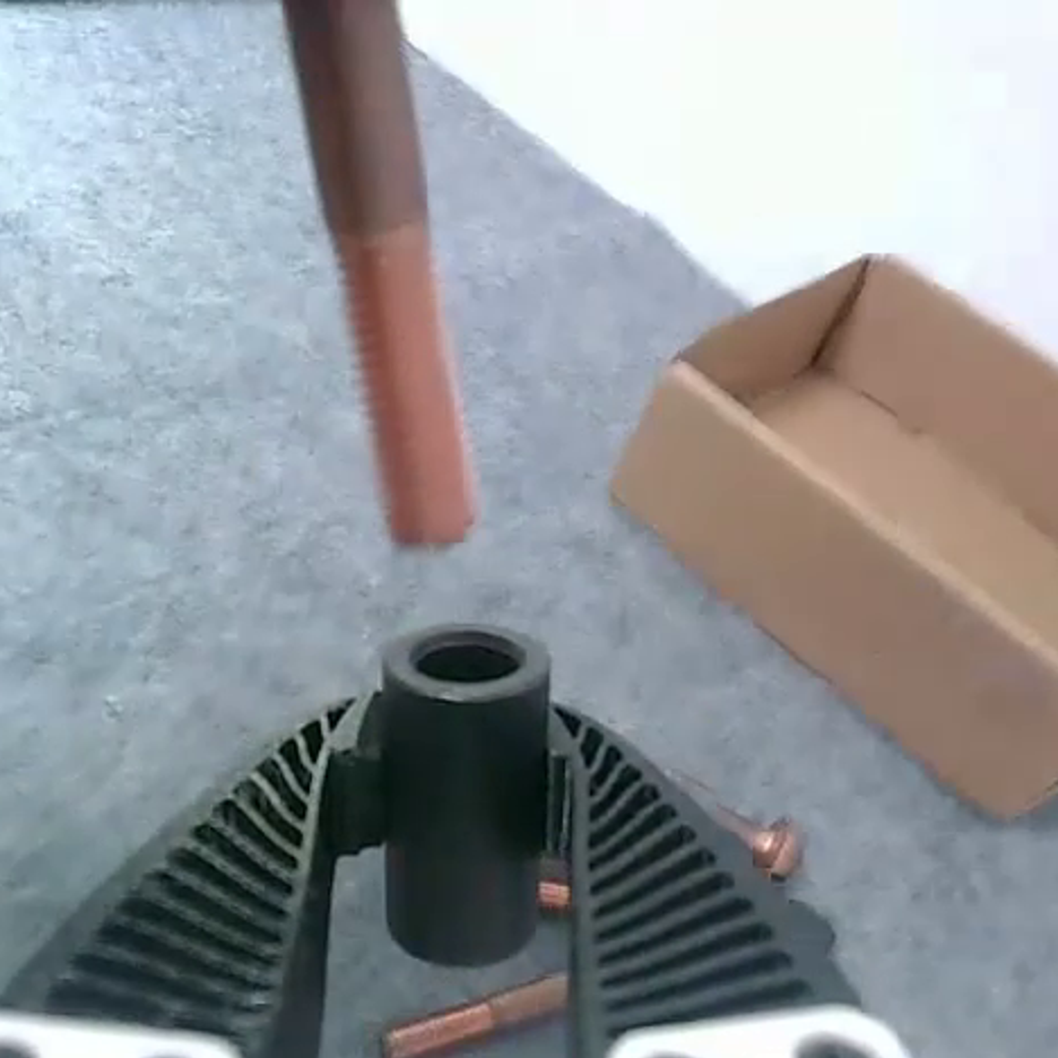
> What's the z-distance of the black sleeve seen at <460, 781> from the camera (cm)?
Roughly 11.6 cm from the viewpoint.
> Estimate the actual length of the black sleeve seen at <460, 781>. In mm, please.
Probably 42 mm.
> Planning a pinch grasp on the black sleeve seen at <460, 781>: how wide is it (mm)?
About 20 mm, judging by the image.
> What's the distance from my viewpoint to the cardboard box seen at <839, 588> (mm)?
Close to 348 mm.
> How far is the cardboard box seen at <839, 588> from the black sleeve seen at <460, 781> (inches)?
Roughly 10.2 in.
